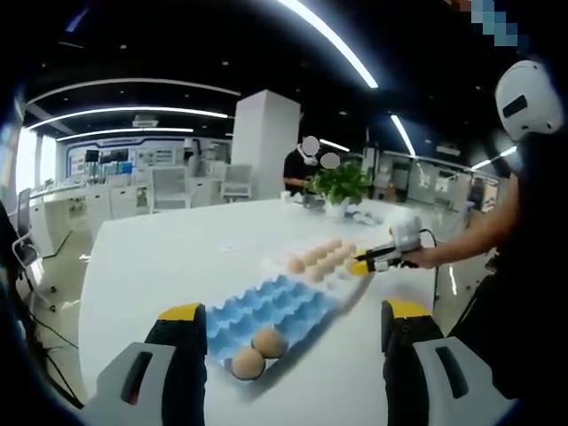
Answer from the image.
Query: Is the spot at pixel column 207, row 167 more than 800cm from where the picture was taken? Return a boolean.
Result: false
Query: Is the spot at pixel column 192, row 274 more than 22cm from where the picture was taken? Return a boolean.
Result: true
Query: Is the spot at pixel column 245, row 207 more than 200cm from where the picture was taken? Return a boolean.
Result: false
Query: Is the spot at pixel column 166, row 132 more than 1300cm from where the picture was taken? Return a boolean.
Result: false
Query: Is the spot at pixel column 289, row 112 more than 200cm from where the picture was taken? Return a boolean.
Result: true
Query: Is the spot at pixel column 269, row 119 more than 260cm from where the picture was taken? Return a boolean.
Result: true
